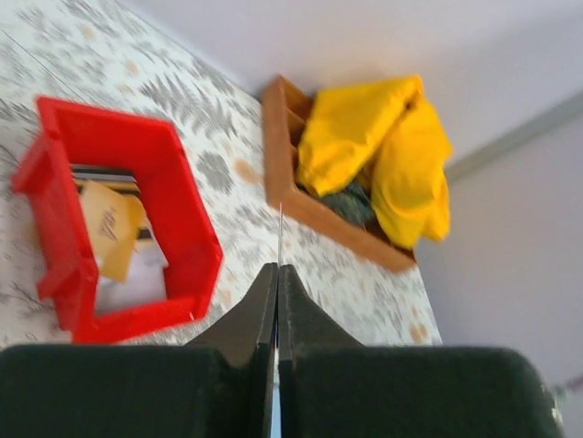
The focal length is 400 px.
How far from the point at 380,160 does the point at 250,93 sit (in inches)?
10.15

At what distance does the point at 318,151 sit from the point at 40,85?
0.35m

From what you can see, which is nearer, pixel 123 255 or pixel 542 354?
pixel 123 255

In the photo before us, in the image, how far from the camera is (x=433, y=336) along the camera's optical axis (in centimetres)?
76.6

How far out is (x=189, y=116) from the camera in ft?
1.71

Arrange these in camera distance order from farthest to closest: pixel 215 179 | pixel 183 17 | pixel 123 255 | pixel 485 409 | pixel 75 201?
pixel 183 17 → pixel 215 179 → pixel 123 255 → pixel 75 201 → pixel 485 409

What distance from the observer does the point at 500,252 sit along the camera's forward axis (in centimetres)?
81.4

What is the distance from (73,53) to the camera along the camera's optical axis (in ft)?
1.39

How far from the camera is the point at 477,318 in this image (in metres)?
0.80

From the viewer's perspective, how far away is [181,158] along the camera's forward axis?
14.00 inches

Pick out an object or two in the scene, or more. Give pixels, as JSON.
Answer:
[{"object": "card", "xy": [280, 232]}]

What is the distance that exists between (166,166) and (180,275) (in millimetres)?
101

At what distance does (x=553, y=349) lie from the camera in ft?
2.31

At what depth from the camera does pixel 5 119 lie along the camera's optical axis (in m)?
0.33

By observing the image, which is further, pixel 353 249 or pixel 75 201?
pixel 353 249

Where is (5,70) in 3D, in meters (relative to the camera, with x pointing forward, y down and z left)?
(0.353, -0.135, 0.259)

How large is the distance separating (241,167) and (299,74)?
0.23 m

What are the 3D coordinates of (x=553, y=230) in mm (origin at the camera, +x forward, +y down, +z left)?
(761, 21, -503)
